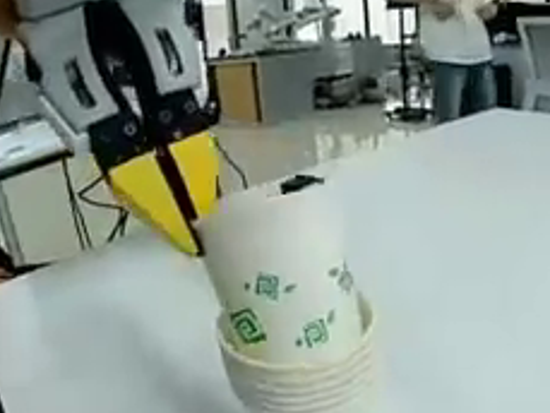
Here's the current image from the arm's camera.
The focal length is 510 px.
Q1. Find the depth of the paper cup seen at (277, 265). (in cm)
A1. 18.8

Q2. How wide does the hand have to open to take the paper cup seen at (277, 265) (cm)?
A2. 5.5

